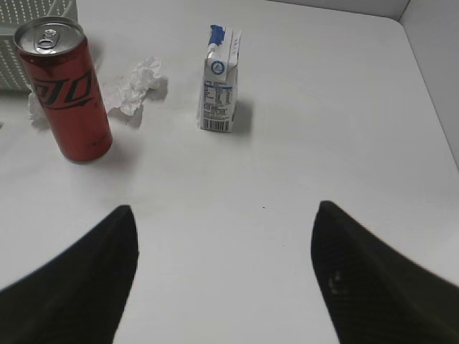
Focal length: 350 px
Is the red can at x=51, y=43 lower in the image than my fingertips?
No
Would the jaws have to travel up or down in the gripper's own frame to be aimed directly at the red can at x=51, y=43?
Up
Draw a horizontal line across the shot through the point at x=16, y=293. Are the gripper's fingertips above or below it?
Above
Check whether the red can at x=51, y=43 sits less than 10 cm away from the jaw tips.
No
